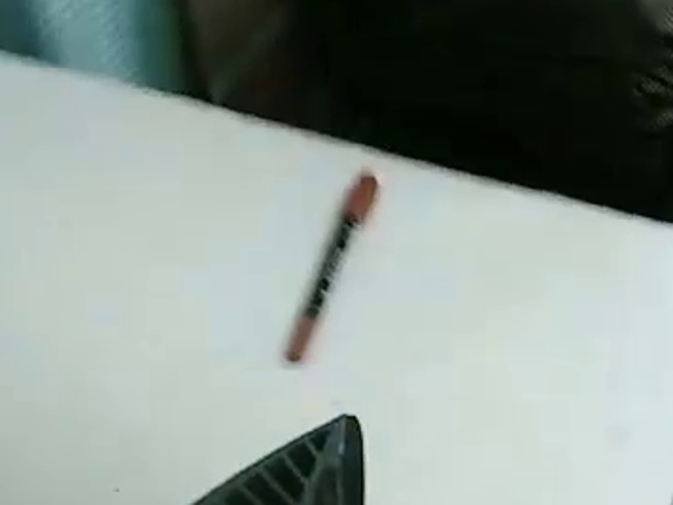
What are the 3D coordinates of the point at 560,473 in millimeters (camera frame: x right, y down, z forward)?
(101, 100, 372)

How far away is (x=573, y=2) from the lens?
0.74 metres

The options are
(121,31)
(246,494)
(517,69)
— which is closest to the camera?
(246,494)

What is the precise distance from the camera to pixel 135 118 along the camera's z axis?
1.749 ft

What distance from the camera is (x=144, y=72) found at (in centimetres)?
115.5

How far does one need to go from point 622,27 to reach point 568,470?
1.619 feet

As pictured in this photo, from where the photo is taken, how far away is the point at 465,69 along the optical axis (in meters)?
0.82

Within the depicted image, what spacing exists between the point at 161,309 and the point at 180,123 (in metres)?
0.14

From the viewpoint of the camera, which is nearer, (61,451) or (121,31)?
(61,451)

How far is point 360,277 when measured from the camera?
0.45 m

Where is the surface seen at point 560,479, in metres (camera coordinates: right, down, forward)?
(0.100, 0.102, 0.371)

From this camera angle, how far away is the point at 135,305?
435mm

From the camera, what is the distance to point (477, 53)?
801 millimetres

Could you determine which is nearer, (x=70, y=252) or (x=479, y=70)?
(x=70, y=252)

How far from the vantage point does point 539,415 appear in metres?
0.39

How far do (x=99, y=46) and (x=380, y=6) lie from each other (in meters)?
0.42

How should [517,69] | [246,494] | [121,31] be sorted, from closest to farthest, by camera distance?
[246,494] → [517,69] → [121,31]

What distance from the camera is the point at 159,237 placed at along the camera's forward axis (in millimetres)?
466

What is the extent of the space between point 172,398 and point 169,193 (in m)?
0.14

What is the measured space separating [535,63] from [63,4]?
544 millimetres

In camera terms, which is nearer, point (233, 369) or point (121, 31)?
point (233, 369)

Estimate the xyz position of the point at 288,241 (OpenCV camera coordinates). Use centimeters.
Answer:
(-2.6, -0.6, 46.4)

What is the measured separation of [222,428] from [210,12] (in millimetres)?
899
